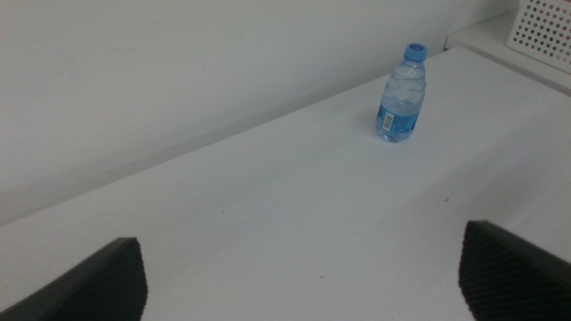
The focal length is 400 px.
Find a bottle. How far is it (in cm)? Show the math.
Location: (402, 94)
Endpoints: (388, 141), (420, 44)
Span in the image = √((420 - 388)² + (141 - 44)²) = 102 px
Real span ≈ 16.4 cm
Distance from the camera = focal length × real span / span in the image = 400 × 16.4 / 102 = 64.3 cm
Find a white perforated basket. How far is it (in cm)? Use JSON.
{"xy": [544, 26], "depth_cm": 89.1}
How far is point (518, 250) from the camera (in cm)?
9.4
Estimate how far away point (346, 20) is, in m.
0.762
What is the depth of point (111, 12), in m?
0.516
